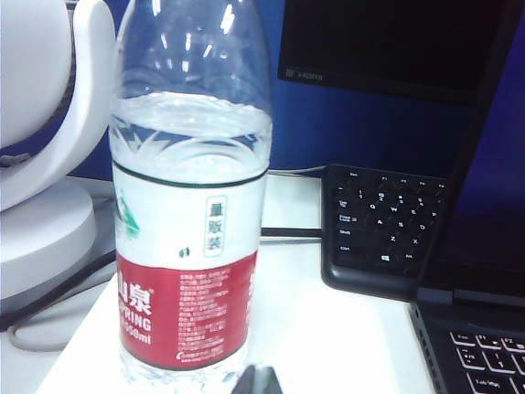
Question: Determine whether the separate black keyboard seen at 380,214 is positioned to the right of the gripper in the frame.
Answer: yes

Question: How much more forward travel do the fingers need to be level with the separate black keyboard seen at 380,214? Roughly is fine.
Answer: 25 cm forward.

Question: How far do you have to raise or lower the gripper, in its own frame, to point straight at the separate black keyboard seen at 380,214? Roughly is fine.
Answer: 10 cm down.

